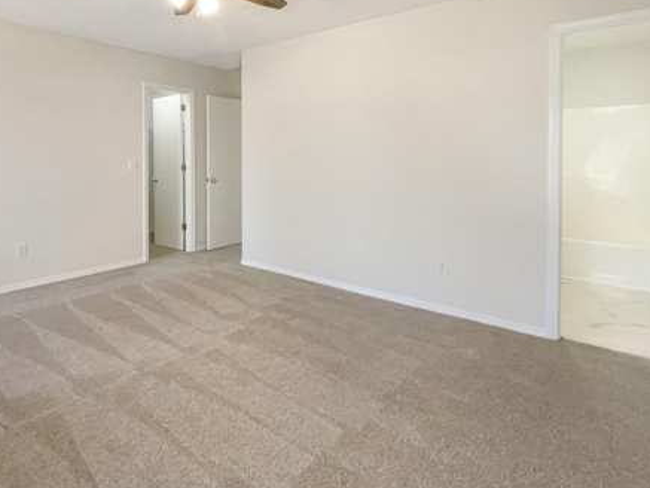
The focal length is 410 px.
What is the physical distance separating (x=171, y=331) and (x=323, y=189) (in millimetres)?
1959

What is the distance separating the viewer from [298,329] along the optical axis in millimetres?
2986

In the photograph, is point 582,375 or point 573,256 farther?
point 573,256

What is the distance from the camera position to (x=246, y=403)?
2.05 meters

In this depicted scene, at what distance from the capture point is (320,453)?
1757mm

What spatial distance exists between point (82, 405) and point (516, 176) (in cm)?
303

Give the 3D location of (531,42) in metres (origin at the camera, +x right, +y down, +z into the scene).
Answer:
(1.37, -1.37, 2.86)

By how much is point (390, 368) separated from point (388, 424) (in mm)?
547

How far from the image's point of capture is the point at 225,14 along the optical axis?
10.5 feet

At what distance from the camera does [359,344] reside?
281 centimetres

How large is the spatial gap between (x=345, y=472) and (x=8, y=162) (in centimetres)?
373

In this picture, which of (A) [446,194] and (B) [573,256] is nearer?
(A) [446,194]

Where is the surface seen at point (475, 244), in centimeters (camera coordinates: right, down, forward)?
(111, -1, 327)

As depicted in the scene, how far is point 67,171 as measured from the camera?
12.3ft

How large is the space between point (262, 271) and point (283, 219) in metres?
0.63

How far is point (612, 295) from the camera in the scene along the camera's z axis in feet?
13.7

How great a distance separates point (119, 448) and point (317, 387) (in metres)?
1.00

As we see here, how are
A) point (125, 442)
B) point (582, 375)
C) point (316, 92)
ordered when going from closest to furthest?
point (125, 442) < point (582, 375) < point (316, 92)

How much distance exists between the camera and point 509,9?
2.91 metres

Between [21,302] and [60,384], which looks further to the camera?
[21,302]

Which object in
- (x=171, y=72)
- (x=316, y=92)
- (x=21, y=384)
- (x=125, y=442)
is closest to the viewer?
(x=125, y=442)

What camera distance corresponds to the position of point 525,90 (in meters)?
2.92

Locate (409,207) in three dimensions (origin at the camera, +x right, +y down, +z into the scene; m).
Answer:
(0.68, -0.32, 3.51)
